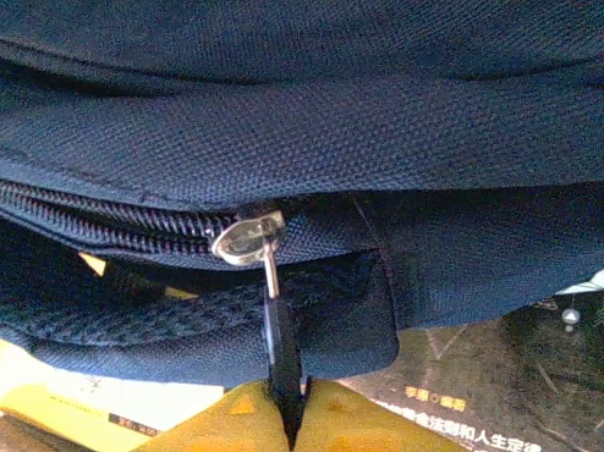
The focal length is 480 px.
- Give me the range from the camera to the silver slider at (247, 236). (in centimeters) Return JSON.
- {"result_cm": 9.0}
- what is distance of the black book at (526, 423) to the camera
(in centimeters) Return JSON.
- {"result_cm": 14.7}
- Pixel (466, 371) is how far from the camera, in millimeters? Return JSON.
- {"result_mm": 154}
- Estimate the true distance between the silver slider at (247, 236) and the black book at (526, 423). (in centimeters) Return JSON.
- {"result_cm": 11.4}
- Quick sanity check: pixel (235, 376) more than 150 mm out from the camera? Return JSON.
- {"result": false}
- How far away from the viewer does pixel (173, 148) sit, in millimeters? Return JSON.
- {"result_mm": 87}
